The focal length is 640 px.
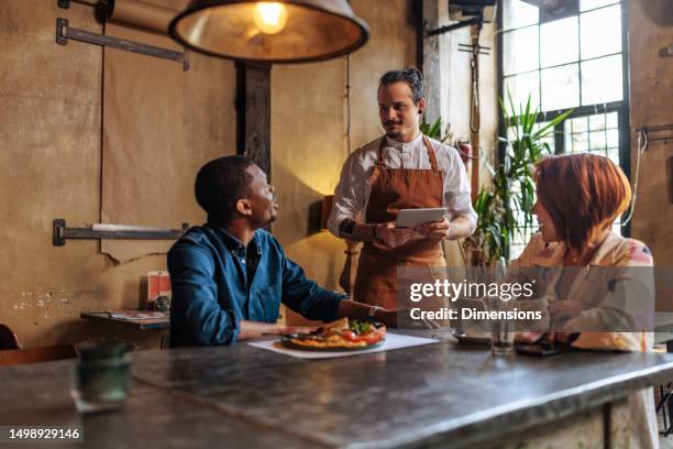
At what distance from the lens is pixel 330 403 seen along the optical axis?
1.17 metres

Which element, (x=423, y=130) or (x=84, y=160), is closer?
(x=84, y=160)

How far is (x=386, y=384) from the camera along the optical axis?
132 cm

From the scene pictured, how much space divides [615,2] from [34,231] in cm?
492

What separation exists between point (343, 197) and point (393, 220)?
29cm

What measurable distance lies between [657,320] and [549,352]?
208 cm

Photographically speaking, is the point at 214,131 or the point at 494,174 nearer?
the point at 214,131

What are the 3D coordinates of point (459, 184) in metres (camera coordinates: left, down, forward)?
(-0.64, -0.21, 3.32)

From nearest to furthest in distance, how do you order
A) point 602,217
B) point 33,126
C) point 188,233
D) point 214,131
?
point 602,217 → point 188,233 → point 33,126 → point 214,131

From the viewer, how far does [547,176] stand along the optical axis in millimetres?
1756

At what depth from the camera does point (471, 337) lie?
1.83 meters

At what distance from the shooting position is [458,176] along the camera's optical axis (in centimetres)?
332

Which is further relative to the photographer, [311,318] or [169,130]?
[169,130]

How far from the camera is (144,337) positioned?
13.4 feet

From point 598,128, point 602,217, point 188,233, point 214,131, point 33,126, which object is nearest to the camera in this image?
point 602,217

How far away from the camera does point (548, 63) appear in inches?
237

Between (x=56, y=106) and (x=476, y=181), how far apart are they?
3746 millimetres

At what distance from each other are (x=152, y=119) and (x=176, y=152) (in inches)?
10.7

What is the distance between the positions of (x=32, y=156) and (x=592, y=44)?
4631 millimetres

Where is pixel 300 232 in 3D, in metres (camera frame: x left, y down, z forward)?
(0.28, 0.07, 5.05)

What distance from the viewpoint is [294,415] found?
1.09m

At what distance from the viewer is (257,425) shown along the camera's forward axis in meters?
1.04

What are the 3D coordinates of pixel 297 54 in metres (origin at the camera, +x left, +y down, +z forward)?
(0.12, -0.53, 1.98)
